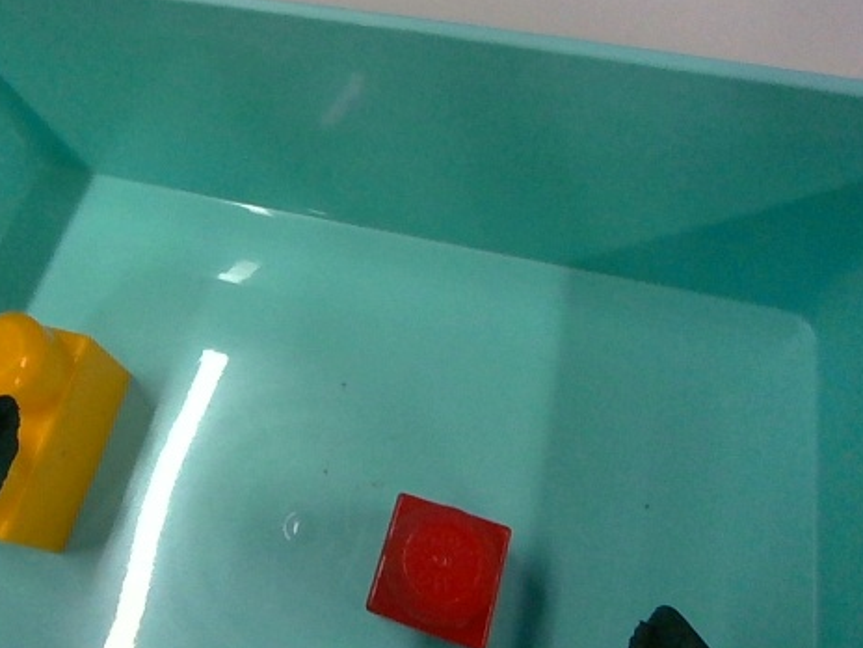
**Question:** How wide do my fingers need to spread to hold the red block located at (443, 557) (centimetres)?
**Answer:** 3.0 centimetres.

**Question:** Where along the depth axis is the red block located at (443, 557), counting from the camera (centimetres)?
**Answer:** 18.7 centimetres.

